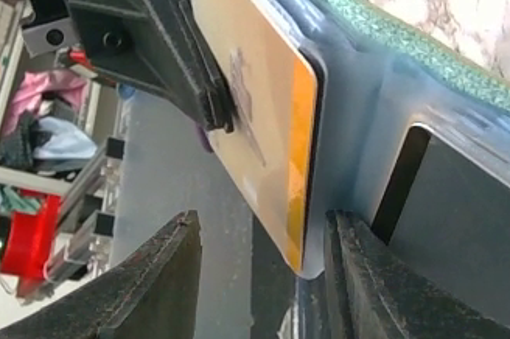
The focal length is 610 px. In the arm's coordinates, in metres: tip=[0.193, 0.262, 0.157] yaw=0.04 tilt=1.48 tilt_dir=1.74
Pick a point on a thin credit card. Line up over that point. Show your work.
Thin credit card: pixel (265, 154)
Going straight down, the gripper lands at: (288, 230)
Error right in the picture ≈ 0.009 m, after correcting for the viewing angle (in raw pixels, the point is left of the landing spot)
Error up in the picture ≈ 0.014 m
Picture right, in the arm's axes = (cos(yaw), sin(yaw)) = (cos(0.04), sin(0.04)) = (0.999, 0.040)
Picture up, in the arm's axes = (-sin(yaw), cos(yaw)) = (-0.040, 0.999)
Move = error right × picture right + error up × picture up = 0.009 × (0.999, 0.040) + 0.014 × (-0.040, 0.999) = (0.008, 0.014) m
Target = tip + move = (0.193, 0.262) + (0.008, 0.014) = (0.201, 0.276) m
Length of the move = √(0.008² + 0.014²) = 0.016 m
Already lined up (within 0.02 m)? 0.016 < 0.02, so yes
